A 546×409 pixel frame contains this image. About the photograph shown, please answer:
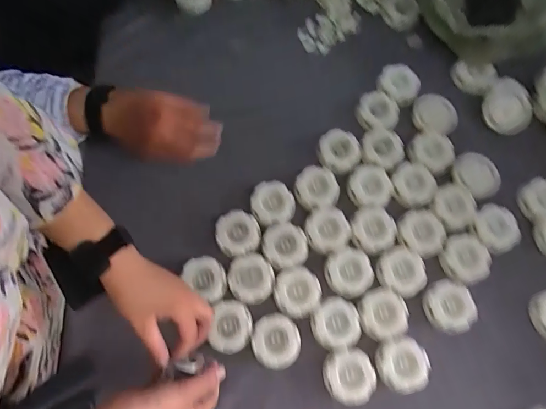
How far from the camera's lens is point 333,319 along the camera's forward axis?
0.559m

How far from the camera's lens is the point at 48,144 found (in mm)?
378

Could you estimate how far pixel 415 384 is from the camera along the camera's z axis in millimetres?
535

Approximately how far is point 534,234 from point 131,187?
2.132 ft

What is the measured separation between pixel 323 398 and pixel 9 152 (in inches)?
18.24

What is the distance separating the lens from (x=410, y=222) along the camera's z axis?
24.49 inches

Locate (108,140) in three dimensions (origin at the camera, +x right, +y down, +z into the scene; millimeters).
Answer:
(-243, -95, 595)

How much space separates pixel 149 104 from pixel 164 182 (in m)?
0.170

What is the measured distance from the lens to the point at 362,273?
606mm

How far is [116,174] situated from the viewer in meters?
0.649

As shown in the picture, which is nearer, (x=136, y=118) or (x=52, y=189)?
(x=52, y=189)

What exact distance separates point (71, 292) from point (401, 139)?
0.583m

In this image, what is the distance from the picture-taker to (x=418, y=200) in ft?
2.218

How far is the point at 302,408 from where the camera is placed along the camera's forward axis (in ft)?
1.746

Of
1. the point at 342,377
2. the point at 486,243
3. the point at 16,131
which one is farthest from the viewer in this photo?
the point at 486,243

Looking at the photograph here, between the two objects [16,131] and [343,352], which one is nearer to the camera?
[16,131]

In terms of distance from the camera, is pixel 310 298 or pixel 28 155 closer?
pixel 28 155

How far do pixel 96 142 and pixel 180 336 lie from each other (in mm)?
337

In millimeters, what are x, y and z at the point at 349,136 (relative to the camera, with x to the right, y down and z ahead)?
(133, -118, 702)

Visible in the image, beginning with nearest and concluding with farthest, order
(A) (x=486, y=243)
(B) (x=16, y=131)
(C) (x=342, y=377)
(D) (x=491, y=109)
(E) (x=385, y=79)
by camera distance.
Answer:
1. (B) (x=16, y=131)
2. (C) (x=342, y=377)
3. (A) (x=486, y=243)
4. (D) (x=491, y=109)
5. (E) (x=385, y=79)

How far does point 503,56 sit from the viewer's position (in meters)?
0.717

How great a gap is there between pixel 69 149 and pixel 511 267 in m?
0.662

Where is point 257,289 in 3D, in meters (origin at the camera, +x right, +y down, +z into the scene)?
(-0.023, 0.123, 0.584)
